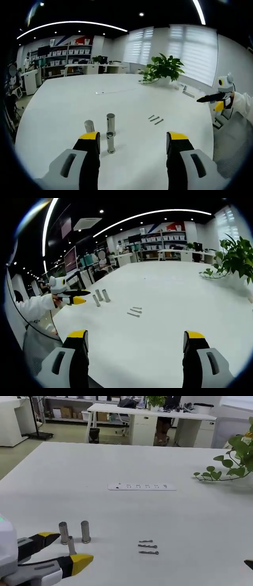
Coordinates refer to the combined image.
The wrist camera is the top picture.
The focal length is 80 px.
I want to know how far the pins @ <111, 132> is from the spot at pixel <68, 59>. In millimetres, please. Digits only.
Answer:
5224
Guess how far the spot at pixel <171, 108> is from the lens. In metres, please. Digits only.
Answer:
0.406
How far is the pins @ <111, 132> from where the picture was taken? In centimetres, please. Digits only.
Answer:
13.9
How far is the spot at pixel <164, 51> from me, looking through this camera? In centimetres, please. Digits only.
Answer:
233.8
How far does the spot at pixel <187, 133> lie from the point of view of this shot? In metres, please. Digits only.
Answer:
0.232
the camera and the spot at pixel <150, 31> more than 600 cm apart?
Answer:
No
